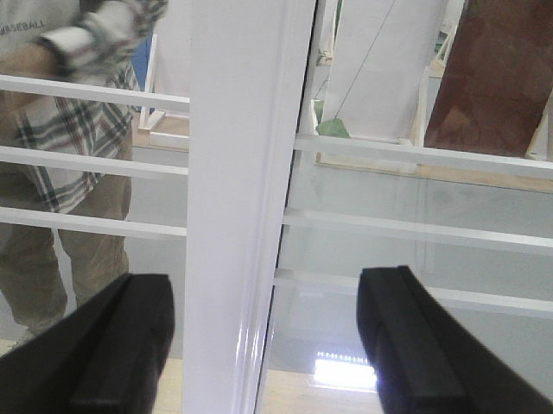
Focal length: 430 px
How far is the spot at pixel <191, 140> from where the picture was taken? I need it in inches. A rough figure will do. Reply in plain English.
The camera is 13 inches from the spot at pixel <191, 140>.
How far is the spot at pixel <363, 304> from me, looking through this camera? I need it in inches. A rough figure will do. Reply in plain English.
4 inches from the camera.
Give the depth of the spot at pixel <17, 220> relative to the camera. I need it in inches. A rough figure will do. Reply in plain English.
I'd estimate 17 inches.
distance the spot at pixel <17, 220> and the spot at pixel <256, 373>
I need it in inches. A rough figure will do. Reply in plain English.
Looks like 11 inches.
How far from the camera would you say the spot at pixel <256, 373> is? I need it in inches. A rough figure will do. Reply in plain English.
It's 17 inches away.
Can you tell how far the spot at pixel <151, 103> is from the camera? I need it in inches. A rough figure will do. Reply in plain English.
It's 15 inches away.
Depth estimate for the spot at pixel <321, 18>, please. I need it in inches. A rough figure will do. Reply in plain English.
It's roughly 13 inches from the lens.
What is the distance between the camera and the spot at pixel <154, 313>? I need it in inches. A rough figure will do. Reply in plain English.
About 4 inches.
